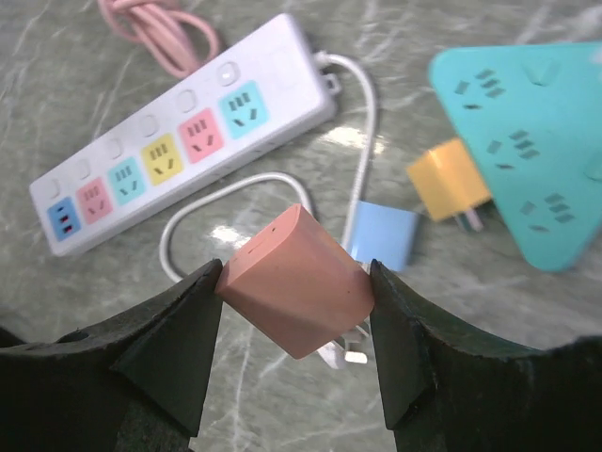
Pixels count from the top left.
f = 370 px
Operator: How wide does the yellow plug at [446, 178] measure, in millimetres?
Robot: 39 millimetres
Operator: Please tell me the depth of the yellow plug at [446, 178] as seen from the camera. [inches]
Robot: 8.8 inches
